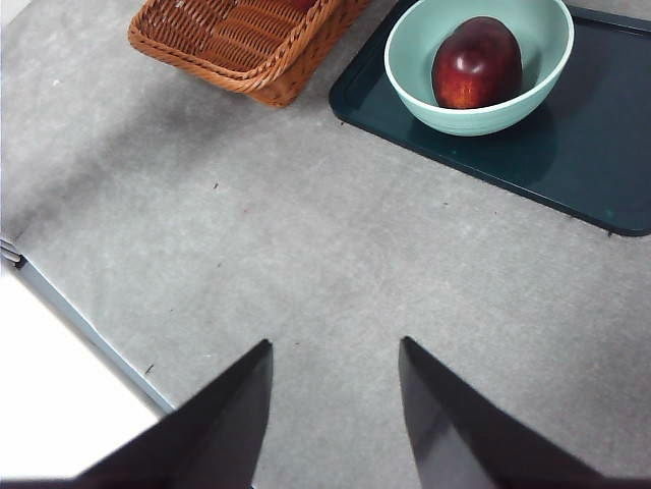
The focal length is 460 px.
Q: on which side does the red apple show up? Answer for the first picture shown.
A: right
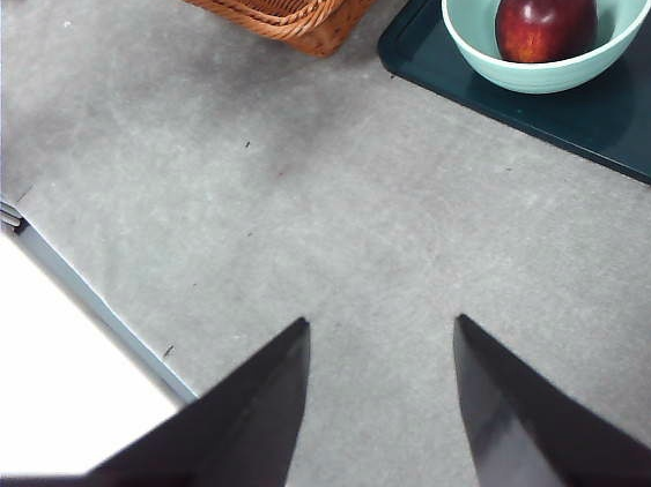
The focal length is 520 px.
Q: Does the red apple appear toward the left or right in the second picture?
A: right
